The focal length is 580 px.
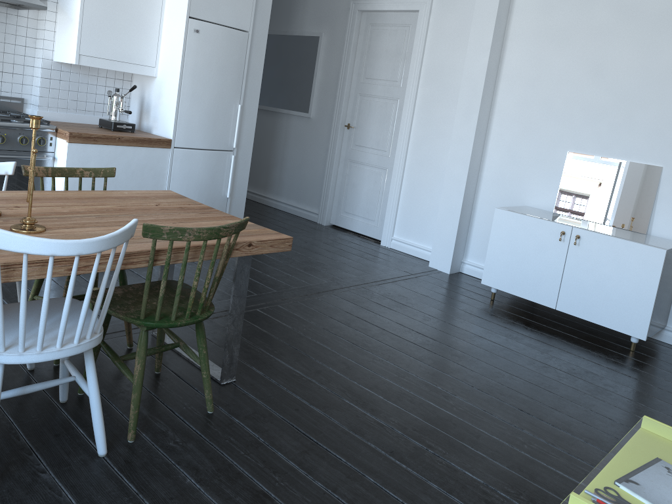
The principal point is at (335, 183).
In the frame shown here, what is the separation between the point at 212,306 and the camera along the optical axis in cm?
234

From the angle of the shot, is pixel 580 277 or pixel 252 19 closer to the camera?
pixel 580 277

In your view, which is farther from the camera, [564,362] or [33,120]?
[564,362]

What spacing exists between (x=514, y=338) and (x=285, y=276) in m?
1.68

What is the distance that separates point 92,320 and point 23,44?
3.25 m

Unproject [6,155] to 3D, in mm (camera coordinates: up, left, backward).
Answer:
(183, 2159, -3783)

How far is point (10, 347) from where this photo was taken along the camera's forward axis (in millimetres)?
1763

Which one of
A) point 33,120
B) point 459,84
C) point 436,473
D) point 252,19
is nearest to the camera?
point 33,120

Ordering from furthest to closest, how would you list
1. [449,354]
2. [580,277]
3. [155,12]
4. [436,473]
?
[155,12]
[580,277]
[449,354]
[436,473]

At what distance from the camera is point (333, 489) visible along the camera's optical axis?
202 centimetres

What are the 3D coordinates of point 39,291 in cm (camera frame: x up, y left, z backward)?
(-52, 143, -278)

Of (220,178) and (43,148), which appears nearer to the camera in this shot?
(43,148)

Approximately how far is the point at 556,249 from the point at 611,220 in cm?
59

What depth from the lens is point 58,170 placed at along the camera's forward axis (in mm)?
2850

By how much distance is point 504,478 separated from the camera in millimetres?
2223

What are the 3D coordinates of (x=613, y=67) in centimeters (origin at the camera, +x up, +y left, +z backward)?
(88, -212, -443)

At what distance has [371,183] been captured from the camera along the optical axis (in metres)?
6.07

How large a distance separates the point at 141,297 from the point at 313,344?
118cm

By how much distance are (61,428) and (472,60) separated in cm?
412

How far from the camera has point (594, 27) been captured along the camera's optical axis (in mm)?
4520

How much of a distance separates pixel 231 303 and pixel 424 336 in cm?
148

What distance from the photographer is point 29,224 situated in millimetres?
2050

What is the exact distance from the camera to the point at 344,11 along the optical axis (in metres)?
6.27
